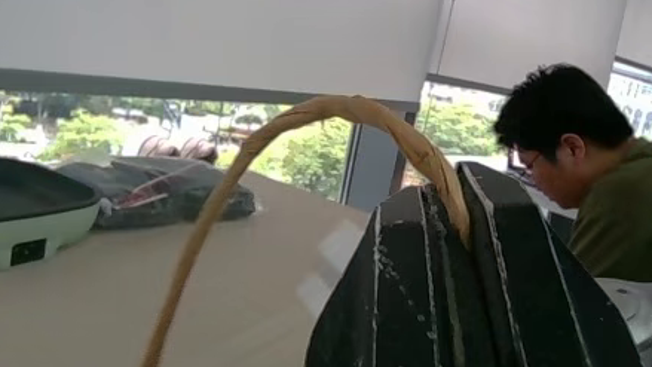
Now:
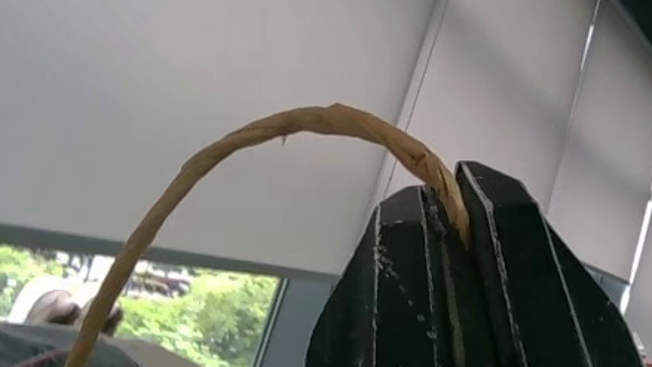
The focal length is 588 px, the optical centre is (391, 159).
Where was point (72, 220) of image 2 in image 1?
[155, 65]
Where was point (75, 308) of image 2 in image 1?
[175, 150]
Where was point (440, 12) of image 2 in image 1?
out of view
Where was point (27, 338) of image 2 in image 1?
[141, 166]
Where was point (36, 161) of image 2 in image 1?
[111, 11]
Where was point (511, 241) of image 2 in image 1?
on the gripper
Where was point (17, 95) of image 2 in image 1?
out of view
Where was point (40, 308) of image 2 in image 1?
[145, 153]
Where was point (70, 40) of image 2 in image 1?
out of view
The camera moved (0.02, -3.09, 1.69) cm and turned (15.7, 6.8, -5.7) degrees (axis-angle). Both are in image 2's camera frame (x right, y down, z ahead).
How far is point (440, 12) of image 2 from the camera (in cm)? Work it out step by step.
Match in image 1: out of view, so can't triangulate
Estimated depth ≈ 143.3 cm
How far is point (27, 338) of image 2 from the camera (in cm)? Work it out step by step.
Match in image 1: (141, 166)
Lens distortion: too large to triangulate
Estimated depth ≈ 57.9 cm
